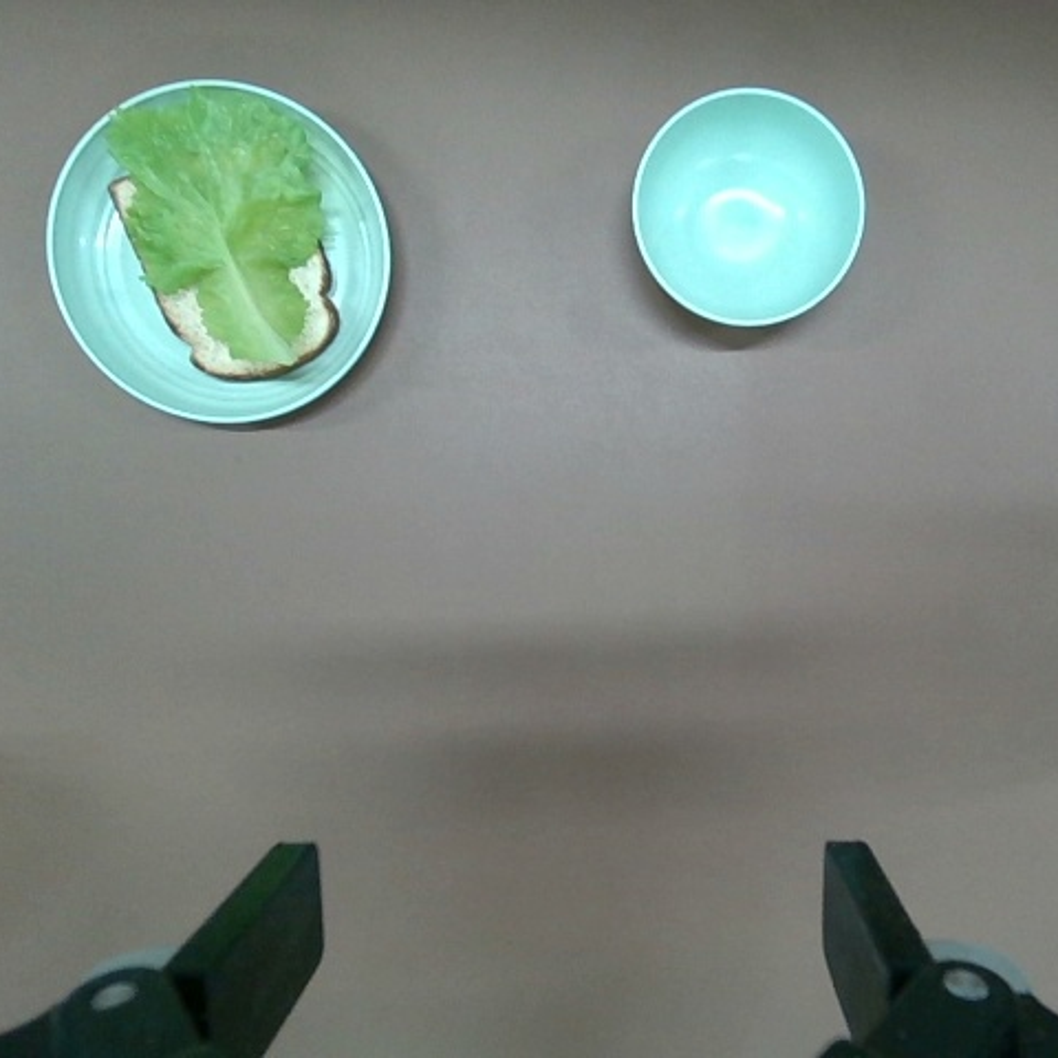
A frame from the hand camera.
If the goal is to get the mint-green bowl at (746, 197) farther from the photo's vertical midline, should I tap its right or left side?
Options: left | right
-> left
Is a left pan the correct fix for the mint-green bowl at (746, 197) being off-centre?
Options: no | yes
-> no
